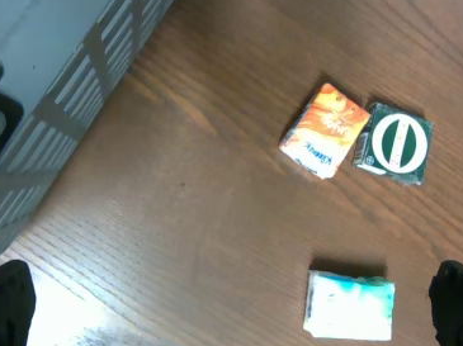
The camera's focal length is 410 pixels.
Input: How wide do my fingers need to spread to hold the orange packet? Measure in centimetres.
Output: approx. 5.3 centimeters
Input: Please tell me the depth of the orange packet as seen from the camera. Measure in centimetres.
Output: approx. 36.9 centimeters
